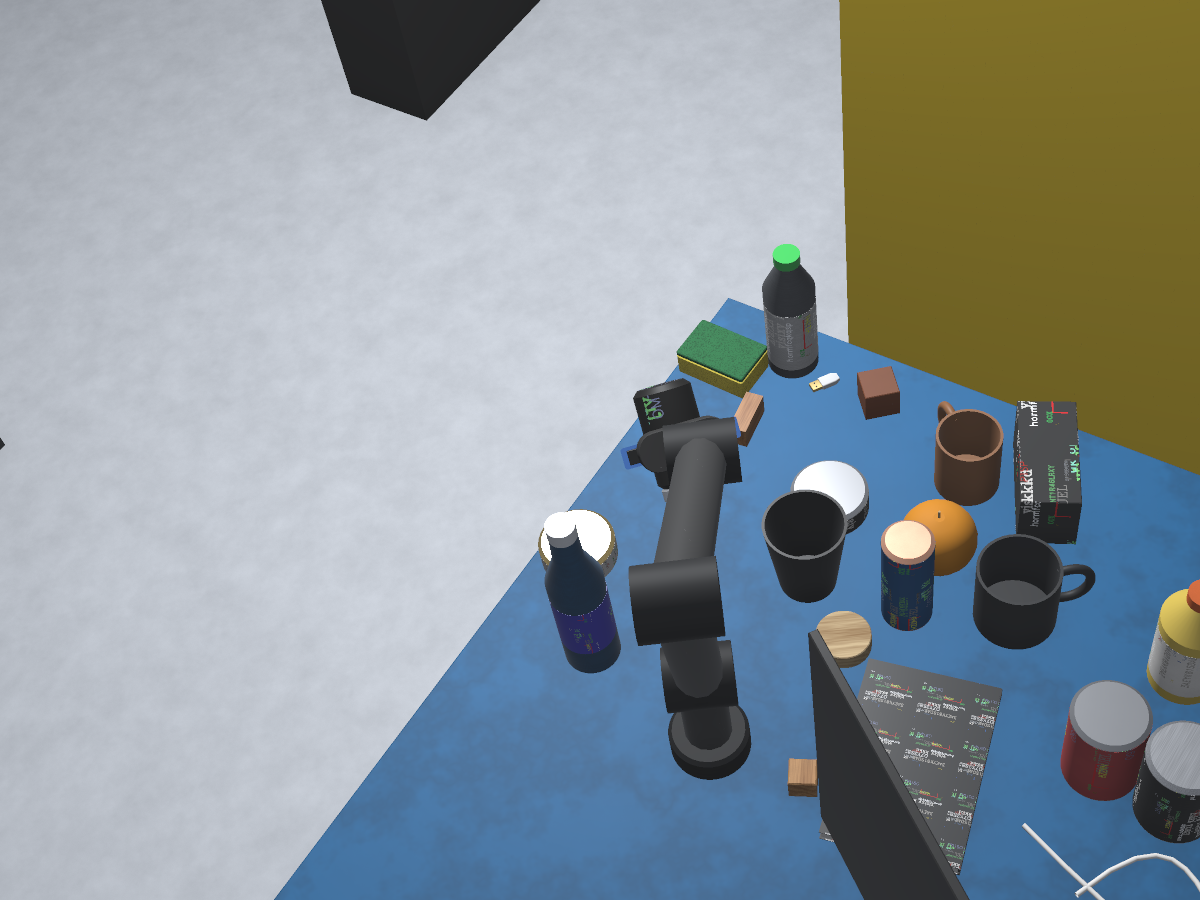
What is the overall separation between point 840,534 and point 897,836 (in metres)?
0.561

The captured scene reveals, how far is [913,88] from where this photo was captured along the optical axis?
2.073 m

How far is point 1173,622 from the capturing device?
62.03 inches

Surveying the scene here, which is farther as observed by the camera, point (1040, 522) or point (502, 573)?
point (502, 573)

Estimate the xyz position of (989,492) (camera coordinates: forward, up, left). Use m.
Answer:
(1.815, -0.046, -0.422)

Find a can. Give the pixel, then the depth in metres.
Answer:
[1105, 739], 1.519 metres

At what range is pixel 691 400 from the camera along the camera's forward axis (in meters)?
1.768

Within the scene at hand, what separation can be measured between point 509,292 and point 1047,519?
1479mm

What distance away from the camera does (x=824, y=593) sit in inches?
69.58

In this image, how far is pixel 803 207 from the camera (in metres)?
3.065

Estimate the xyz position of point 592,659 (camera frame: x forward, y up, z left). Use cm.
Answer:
(173.8, -21.8, 0.8)

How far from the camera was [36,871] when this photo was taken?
8.052ft

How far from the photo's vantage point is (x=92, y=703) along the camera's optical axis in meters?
2.619

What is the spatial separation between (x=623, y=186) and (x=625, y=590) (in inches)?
58.80

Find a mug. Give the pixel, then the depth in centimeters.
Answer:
[1022,581], 175.3 centimeters

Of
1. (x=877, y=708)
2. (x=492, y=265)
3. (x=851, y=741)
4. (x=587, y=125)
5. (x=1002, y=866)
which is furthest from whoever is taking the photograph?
(x=587, y=125)

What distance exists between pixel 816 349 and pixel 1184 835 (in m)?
0.686

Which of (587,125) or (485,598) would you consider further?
(587,125)

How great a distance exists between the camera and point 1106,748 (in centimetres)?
151.7
